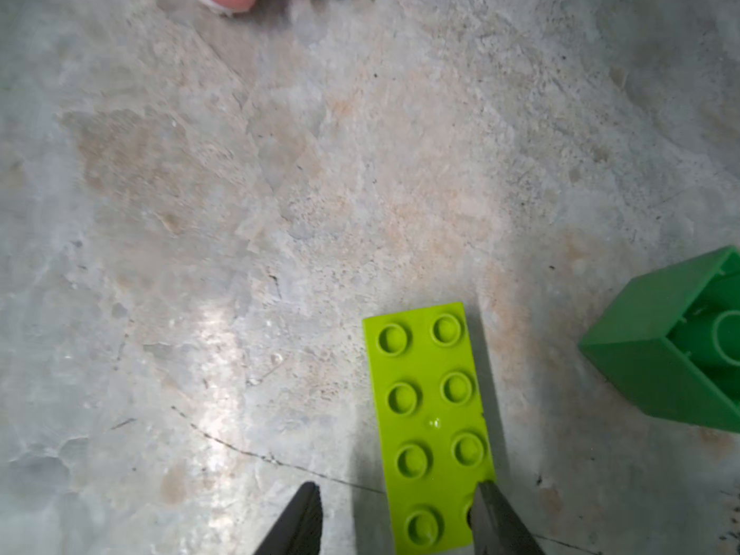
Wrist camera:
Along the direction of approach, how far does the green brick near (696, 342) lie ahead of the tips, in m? approximately 0.019 metres
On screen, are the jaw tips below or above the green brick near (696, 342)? below
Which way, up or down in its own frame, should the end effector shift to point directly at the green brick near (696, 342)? up
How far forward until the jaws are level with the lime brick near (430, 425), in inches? approximately 0.6 inches
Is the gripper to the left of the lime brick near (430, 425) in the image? yes
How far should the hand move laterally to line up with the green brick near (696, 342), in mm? right 81 millimetres
